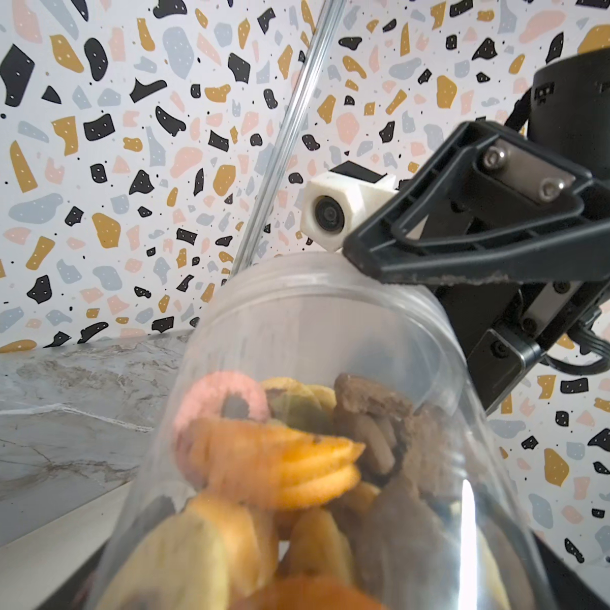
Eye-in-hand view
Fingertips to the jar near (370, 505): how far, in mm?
Around 46 millimeters, I'd say.

